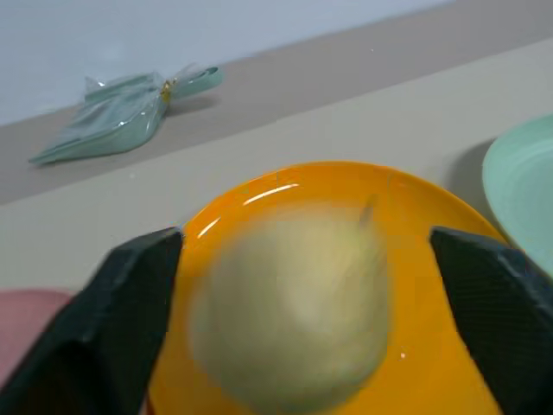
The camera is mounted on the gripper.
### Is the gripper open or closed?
The gripper is open, with a wide gap between its two fingers.

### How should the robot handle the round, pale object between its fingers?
Grip it gently around its sides so it doesn't get bruised or squashed.

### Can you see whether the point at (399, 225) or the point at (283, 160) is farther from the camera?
the point at (283, 160)

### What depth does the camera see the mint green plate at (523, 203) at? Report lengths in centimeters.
21.3 centimetres

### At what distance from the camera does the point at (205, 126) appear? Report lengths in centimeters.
35.6 centimetres

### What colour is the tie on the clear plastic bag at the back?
Gold

